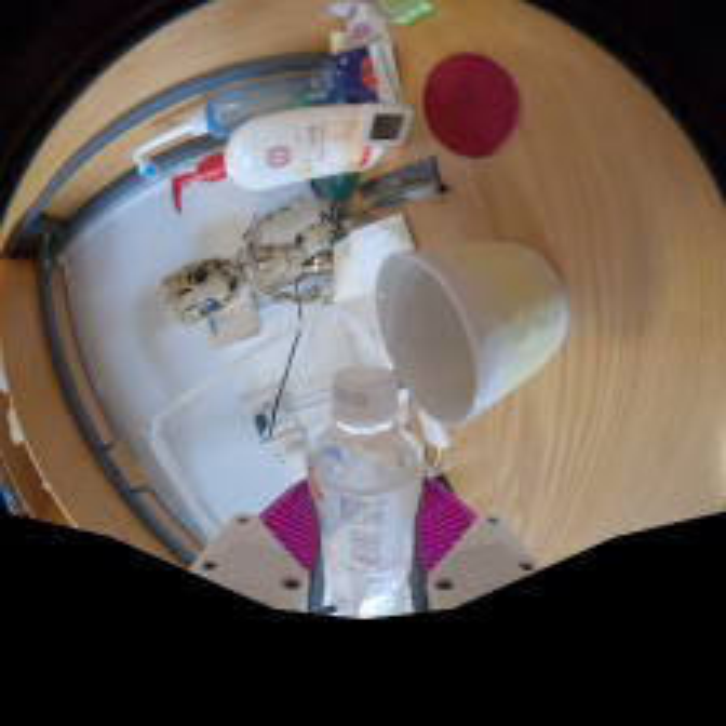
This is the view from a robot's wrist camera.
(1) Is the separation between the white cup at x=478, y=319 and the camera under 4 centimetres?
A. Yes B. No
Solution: B.
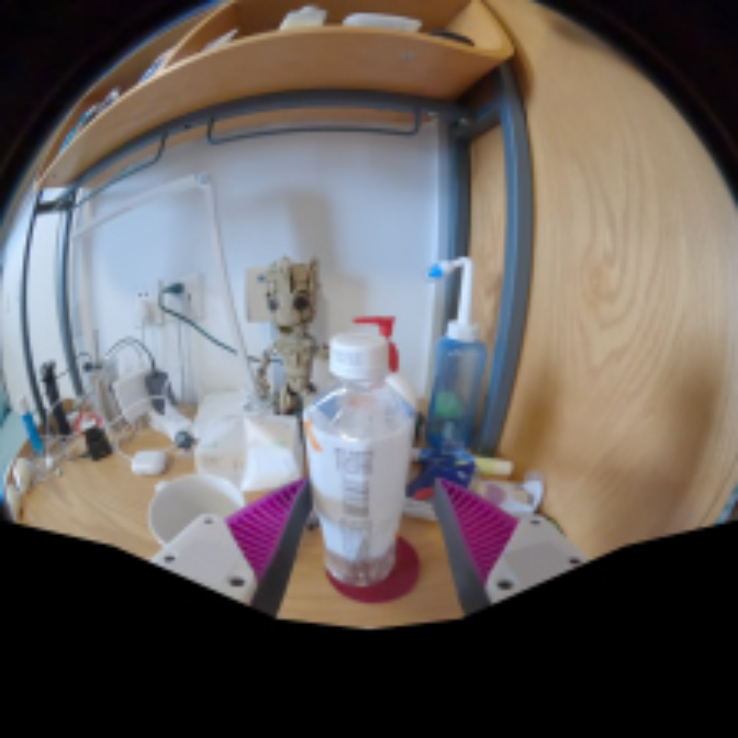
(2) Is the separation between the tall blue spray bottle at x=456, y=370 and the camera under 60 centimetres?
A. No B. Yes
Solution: B.
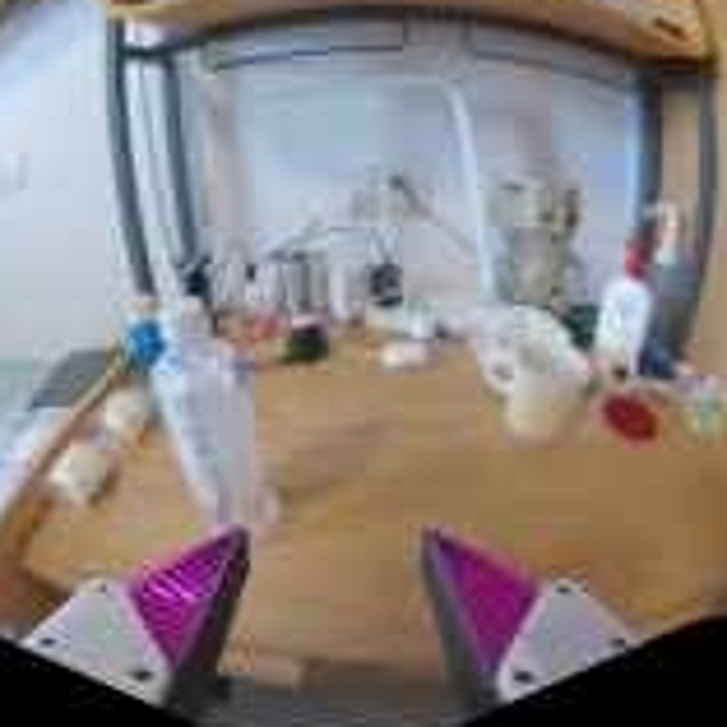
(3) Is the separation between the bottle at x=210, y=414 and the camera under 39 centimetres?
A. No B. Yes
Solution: B.
